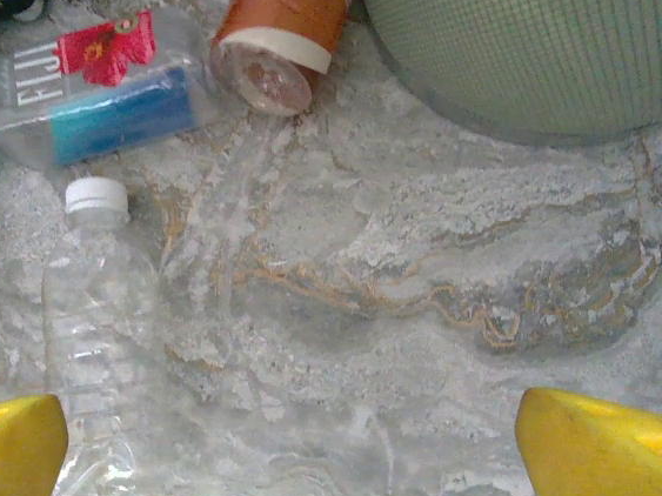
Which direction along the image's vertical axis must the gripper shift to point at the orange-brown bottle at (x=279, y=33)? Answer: up
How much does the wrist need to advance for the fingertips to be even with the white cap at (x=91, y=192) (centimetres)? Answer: 15.9
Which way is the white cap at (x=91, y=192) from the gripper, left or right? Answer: left
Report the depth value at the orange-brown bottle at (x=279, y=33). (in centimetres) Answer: 20.5
